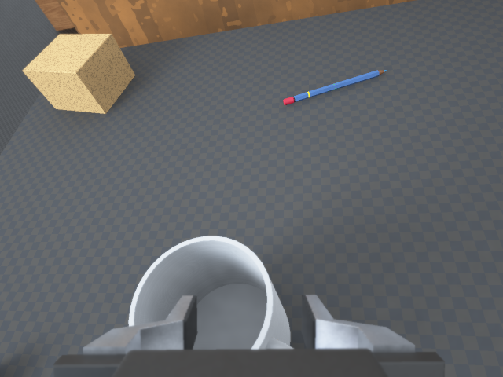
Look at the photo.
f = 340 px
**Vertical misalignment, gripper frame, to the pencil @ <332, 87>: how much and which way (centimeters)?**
14.9 up

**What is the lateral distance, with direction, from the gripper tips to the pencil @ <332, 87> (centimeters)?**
9.2 to the right

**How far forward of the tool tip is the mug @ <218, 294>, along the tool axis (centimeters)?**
11.3

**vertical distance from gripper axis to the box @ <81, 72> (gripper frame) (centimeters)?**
17.2 up

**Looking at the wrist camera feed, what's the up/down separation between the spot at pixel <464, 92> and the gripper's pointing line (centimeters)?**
13.7 up

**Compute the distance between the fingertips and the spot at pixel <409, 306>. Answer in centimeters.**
14.2

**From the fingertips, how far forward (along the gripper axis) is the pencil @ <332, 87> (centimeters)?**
23.4

